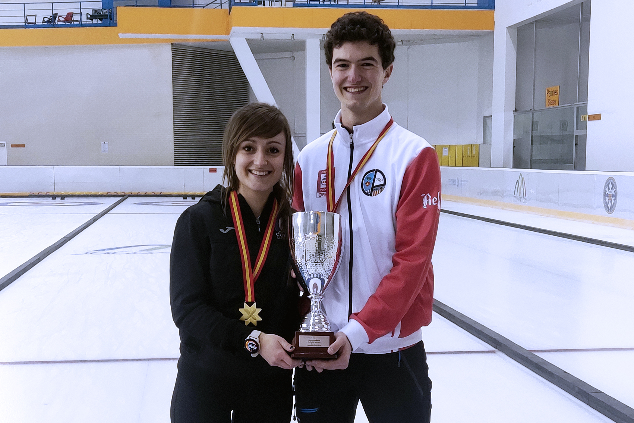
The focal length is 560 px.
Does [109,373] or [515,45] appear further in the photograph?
[515,45]

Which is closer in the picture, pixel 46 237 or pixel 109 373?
pixel 109 373

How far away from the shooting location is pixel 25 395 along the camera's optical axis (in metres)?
2.69

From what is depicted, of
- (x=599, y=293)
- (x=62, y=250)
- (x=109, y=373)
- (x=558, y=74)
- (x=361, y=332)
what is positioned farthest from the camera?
(x=558, y=74)

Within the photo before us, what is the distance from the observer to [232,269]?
1.49 m

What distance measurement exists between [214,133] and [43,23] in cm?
645

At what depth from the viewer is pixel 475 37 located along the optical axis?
677 inches

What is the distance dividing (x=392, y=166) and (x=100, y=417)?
6.06 ft

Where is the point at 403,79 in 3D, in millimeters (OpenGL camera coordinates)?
(2871, 4368, -18422)

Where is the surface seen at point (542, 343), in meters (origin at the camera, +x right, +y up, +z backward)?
(1.39, -0.81, -3.43)

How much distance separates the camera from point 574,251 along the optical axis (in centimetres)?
657

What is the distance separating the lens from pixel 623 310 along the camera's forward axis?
13.7 ft

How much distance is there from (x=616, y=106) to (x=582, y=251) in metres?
5.38

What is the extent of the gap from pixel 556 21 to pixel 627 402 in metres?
14.4

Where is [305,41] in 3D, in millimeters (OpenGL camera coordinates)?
(-336, 4941, -16219)

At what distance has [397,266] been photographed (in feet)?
4.57

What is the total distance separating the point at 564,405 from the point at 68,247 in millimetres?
6237

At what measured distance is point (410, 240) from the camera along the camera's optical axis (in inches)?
55.5

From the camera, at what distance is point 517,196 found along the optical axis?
36.0ft

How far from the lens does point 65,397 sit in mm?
2672

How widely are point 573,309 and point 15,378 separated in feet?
12.3

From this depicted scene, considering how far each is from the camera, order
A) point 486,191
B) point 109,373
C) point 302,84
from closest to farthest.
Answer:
point 109,373 → point 486,191 → point 302,84

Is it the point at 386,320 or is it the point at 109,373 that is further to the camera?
the point at 109,373
